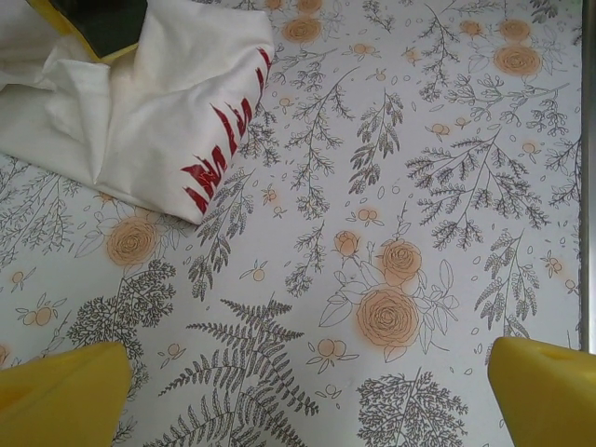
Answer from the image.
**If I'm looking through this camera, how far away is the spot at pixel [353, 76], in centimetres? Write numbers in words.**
thirty-three centimetres

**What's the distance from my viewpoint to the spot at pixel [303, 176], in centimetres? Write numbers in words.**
twenty-nine centimetres

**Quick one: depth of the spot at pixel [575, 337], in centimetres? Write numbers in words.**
twenty-two centimetres

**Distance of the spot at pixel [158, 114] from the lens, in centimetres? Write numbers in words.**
twenty-nine centimetres

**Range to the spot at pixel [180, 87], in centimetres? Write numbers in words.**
thirty-one centimetres

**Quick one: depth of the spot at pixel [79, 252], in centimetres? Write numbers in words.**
twenty-seven centimetres

